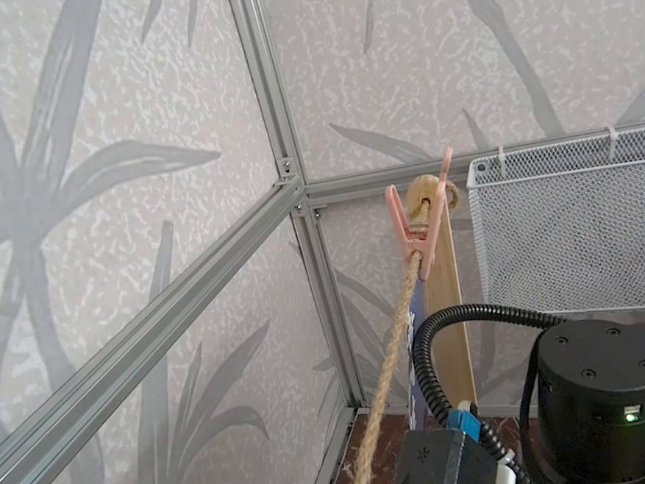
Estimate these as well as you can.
Compare the depth of the spot at pixel [251, 210] and the spot at pixel [107, 261]. Which is farther?
The spot at pixel [251, 210] is deeper.
Is it the case that the spot at pixel [488, 9] is closer to the camera than the spot at pixel [22, 431]?
no
What's the distance from my viewpoint to the spot at pixel [292, 430]? Round it.
73 centimeters, roughly.
Find the depth of the spot at pixel [513, 126]. Round it.
66 centimeters.
How long would a straight line from the spot at pixel [22, 431] to the spot at pixel [476, 134] be? Round it.
Just about 60 centimeters.
What is the depth value of the spot at pixel [476, 134]? Round it.
The depth is 68 centimeters.
Find the real distance, not the image one, between the spot at pixel [251, 210] and the spot at pixel [107, 261]. Round it.
Close to 24 centimeters.
